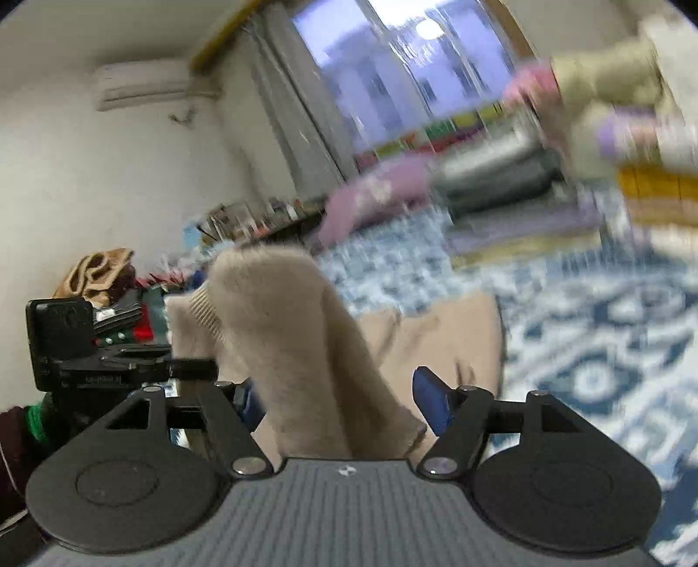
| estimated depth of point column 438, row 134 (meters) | 1.6 |
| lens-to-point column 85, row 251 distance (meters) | 1.5 |
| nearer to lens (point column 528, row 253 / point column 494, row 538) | point column 494, row 538 |
